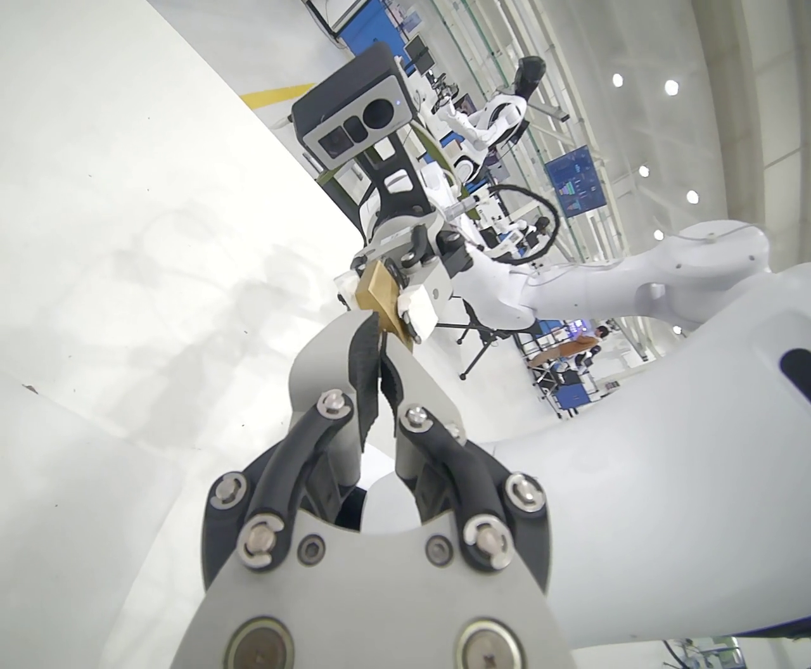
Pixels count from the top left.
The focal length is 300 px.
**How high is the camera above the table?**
about 260 mm

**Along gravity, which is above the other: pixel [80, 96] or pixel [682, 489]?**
pixel [682, 489]

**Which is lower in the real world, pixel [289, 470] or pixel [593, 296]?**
pixel [289, 470]

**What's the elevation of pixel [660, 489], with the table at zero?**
about 279 mm

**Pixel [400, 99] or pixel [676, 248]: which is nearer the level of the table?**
pixel [400, 99]

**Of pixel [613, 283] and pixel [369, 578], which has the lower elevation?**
pixel [369, 578]

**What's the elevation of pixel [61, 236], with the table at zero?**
about 0 mm

